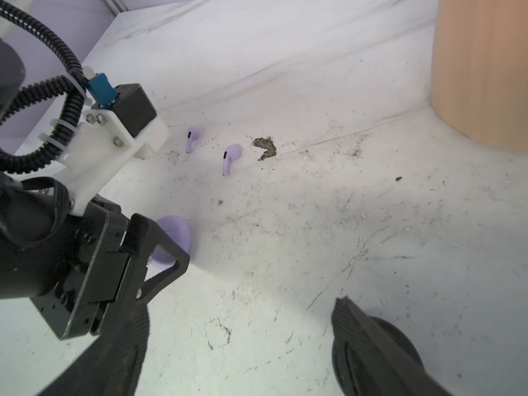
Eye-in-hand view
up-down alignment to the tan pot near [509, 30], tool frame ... Up 93 mm
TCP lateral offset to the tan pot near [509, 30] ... Right 132 mm
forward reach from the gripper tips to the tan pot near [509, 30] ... 68 mm
